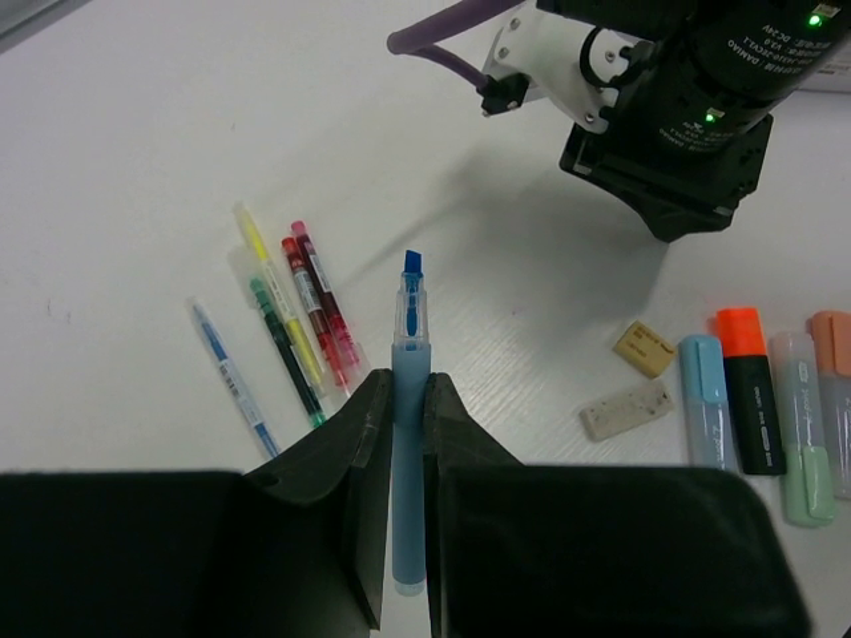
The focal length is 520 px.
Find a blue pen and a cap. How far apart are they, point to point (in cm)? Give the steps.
Blue pen: at (412, 348), depth ≈ 14.2 cm
Cap: at (739, 331), depth ≈ 32.6 cm
Gap across the image ≈ 20.1 cm
Depth gap = 32.6 - 14.2 = 18.4 cm
Total distance = √(gap across the image² + depth gap²) = √(20.1² + 18.4²) = 27.3 cm
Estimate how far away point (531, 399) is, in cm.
32.8
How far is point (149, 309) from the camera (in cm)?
34.6
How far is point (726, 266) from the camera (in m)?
0.355
